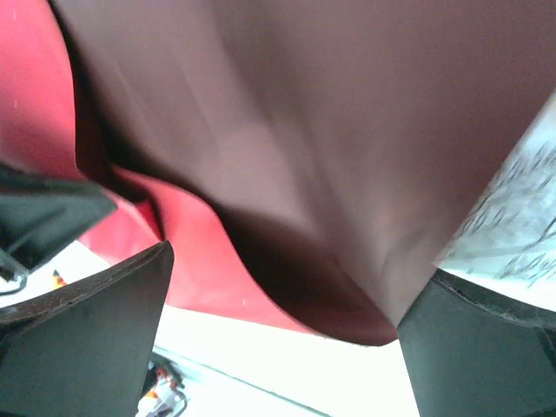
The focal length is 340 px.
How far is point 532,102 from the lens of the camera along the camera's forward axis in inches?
3.55

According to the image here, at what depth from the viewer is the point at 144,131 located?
0.706ft

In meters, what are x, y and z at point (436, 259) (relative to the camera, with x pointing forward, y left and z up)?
(0.136, -0.063, -0.021)

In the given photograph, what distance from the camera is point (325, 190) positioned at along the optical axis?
0.497 ft

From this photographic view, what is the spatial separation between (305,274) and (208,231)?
73mm

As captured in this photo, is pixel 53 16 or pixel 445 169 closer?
pixel 445 169

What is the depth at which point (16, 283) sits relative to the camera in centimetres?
24.6

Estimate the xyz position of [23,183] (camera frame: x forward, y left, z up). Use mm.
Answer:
(272, 206, 19)

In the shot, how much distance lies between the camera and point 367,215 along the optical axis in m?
0.14

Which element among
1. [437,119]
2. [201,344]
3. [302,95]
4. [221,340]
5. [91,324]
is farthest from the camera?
[201,344]

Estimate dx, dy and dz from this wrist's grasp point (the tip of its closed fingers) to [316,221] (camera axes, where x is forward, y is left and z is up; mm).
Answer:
(17, -20, 12)

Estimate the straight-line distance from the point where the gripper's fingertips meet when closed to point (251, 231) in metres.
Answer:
0.06

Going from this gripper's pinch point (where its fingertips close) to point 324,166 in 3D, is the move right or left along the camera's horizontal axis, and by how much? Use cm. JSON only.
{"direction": "right", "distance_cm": 2.1}

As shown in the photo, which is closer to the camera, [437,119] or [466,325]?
[466,325]

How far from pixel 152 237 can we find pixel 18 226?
0.09 m

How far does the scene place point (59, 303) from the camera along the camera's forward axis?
8.1 cm

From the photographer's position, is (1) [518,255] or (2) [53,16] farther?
(2) [53,16]

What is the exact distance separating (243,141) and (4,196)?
189mm

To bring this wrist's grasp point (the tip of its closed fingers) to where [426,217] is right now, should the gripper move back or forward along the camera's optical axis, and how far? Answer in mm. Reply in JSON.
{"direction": "back", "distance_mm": 21}

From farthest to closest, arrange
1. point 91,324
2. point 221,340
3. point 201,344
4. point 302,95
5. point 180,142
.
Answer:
point 201,344
point 221,340
point 180,142
point 302,95
point 91,324

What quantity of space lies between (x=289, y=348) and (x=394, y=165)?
0.628 ft

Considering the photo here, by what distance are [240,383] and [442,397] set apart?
1.174ft

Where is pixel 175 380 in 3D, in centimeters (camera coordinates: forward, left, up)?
(60.8, 18.6, -31.0)

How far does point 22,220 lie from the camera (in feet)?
0.80

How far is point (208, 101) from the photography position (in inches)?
6.50

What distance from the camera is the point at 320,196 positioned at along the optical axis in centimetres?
15.6

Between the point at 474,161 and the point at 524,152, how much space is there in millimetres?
13
